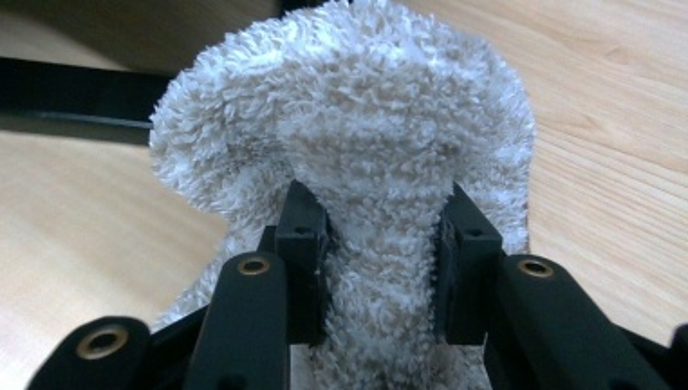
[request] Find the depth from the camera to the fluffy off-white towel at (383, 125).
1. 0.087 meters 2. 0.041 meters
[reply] 1.
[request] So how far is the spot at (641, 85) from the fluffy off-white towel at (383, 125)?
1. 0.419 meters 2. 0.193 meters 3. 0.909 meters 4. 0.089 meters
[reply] 2.
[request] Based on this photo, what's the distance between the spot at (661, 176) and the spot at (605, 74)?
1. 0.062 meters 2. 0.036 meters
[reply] 1.
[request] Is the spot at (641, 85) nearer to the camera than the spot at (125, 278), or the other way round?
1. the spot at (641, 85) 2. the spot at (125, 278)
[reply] 2.
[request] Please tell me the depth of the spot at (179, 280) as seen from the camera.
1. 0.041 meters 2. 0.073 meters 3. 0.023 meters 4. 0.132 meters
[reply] 4.
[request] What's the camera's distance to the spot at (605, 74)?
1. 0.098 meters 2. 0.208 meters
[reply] 2.
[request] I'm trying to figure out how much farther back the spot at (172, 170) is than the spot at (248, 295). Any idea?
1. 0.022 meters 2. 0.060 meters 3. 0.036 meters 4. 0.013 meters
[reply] 3.
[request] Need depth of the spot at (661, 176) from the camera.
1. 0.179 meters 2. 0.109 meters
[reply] 1.
